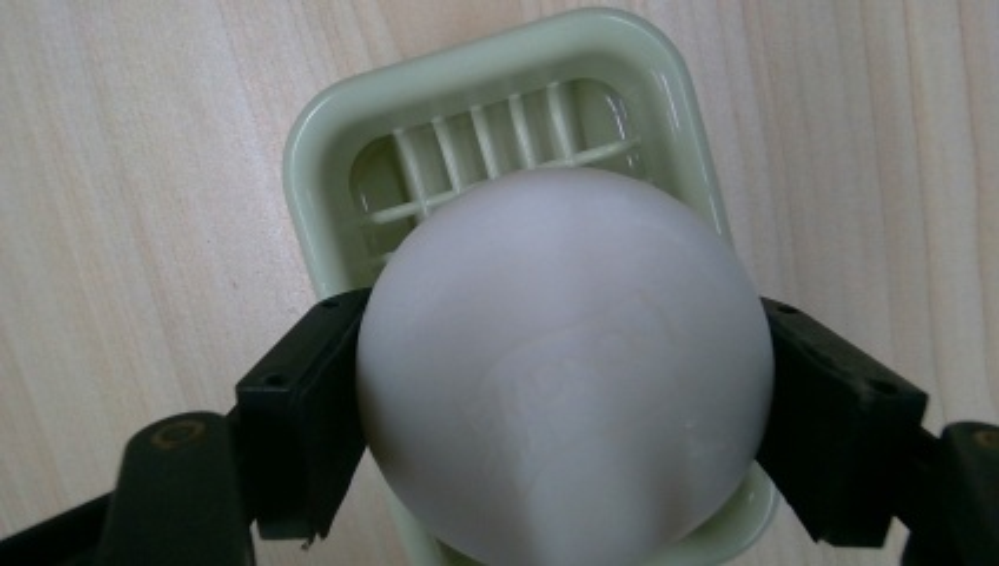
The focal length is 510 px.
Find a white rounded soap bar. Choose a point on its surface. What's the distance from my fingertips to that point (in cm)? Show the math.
Where the fingertips would meet: at (539, 312), depth ≈ 11.2 cm
White rounded soap bar: at (566, 359), depth ≈ 6.4 cm
Forward = object depth - fingertip depth = 6.4 - 11.2 = -4.8 cm
Right of the fingertips ≈ 0.0 cm
Down from the fingertips ≈ 0.3 cm
Distance = √(forward² + right² + down²) = √((-4.8)² + 0.0² + 0.3²) = 4.8 cm
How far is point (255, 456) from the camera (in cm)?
6.1
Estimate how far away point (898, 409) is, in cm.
6.1
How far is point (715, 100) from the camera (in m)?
0.134
